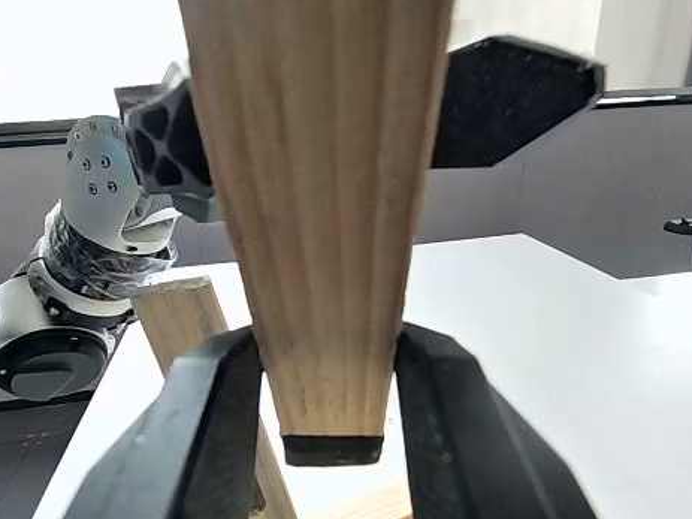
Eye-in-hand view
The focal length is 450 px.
Of the two, the spot at (432, 129) and the spot at (87, 438), the farther is the spot at (87, 438).
The spot at (366, 443) sits deeper in the scene than the spot at (414, 181), by 4.1 cm.
When the spot at (351, 160) and the spot at (655, 380) are compared by camera distance, the farther is the spot at (655, 380).
The spot at (307, 225) appears at a camera distance of 7.6 cm.
From the spot at (351, 160) to the spot at (655, 380) it is 53.6 cm.
The spot at (366, 443) and the spot at (432, 129) are 8.0 cm apart.
